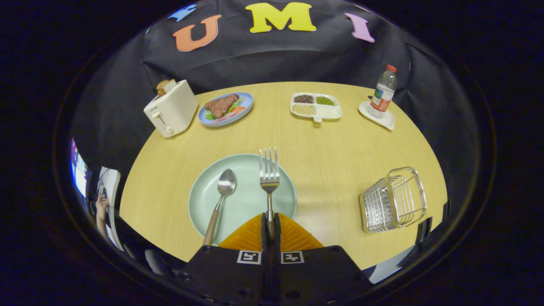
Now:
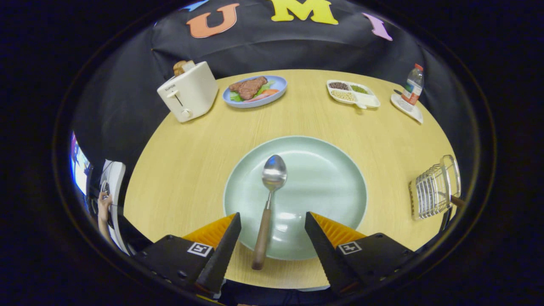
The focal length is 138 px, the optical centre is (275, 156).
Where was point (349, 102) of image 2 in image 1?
[307, 116]
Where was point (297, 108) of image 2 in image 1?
[258, 125]
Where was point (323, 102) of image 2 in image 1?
[283, 117]
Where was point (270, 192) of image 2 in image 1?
[220, 198]
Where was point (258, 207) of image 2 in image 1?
[211, 209]
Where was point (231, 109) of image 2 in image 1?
[204, 127]
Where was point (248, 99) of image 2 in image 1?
[218, 118]
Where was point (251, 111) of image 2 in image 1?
[219, 129]
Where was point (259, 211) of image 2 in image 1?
[211, 211]
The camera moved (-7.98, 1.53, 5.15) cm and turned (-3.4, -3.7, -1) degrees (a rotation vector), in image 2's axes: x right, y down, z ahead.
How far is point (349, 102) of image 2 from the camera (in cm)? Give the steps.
Same point in image 1: (307, 116)
Lens distortion: too large to triangulate
Estimated depth ≈ 30.4 cm
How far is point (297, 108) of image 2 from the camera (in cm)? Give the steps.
Same point in image 1: (258, 125)
Lens distortion: too large to triangulate
Estimated depth ≈ 33.1 cm
